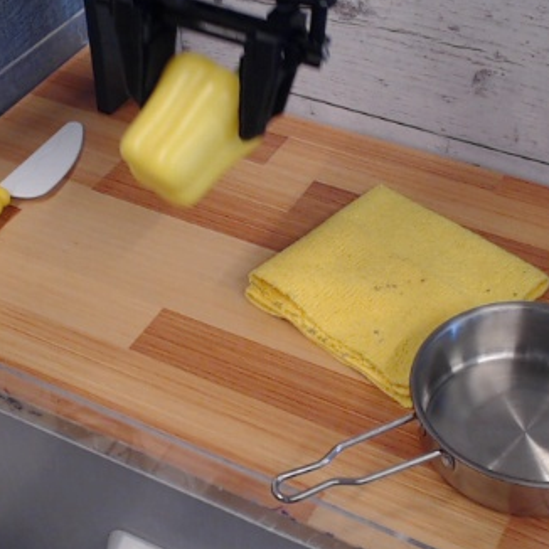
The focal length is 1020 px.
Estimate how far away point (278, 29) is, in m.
0.399
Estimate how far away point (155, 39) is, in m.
0.434
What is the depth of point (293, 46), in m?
0.404
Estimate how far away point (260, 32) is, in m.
0.397
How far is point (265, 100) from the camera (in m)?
0.415
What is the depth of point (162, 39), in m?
0.439
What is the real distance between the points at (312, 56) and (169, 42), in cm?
7.6
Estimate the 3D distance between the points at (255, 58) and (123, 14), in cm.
5.9
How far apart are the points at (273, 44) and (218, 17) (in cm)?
3.0
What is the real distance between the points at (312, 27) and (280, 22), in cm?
1.3
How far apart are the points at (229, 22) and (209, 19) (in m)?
0.009
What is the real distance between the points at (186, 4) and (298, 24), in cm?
4.7
